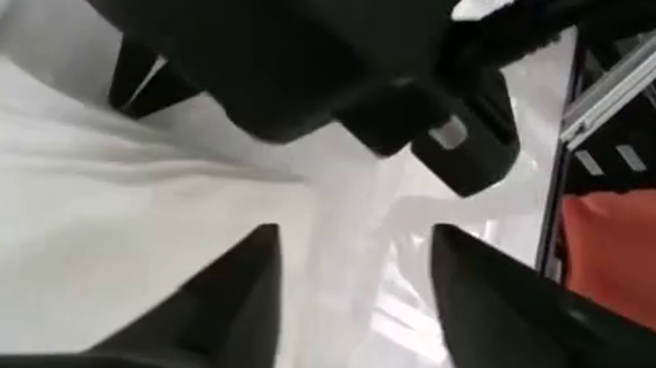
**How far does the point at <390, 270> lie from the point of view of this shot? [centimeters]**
27.7

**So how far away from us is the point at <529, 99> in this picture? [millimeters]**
394

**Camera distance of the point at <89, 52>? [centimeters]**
18.5

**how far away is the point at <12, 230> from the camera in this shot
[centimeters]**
16.6

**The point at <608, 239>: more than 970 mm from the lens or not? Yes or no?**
Yes.

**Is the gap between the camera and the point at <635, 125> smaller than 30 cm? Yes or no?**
No.

